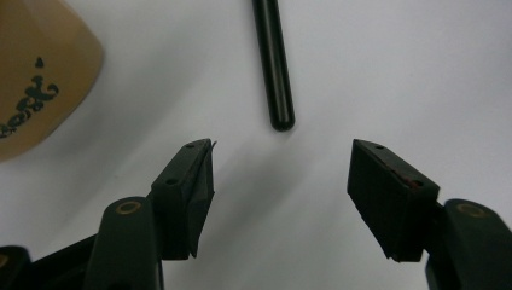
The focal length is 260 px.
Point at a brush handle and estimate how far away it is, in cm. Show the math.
Location: (274, 67)
Opposite edges: (262, 66), (286, 63)
Size in pixels = √((286 - 262)² + (66 - 63)²) = 24 px
Actual size ≈ 1.1 cm
Distance from the camera = focal length · actual size / size in pixels = 260 · 1.1 / 24 = 11.9 cm
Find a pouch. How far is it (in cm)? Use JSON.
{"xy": [36, 77], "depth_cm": 8.5}
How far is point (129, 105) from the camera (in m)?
0.123
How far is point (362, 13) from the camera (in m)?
0.133
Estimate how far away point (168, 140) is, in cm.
12.5
